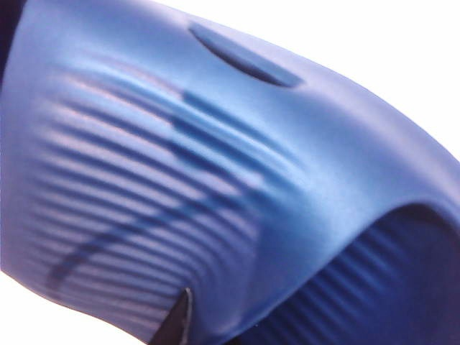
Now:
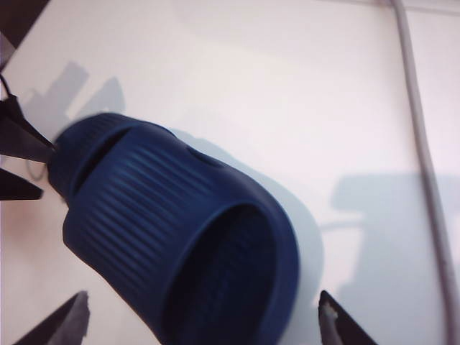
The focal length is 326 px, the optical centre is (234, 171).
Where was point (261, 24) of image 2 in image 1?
out of view
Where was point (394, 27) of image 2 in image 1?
out of view
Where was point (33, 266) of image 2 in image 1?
out of view
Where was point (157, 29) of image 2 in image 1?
out of view
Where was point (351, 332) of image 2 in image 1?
on the gripper
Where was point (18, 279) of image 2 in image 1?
out of view
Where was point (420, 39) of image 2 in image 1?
out of view
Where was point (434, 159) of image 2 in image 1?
out of view
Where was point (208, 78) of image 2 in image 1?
out of view
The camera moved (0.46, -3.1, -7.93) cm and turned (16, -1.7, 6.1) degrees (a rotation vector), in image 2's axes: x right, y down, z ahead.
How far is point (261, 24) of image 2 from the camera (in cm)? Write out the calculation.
Match in image 1: out of view, so can't triangulate
Depth ≈ 35.2 cm
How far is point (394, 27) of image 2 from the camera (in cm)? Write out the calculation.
Match in image 1: out of view, so can't triangulate
Depth ≈ 27.7 cm
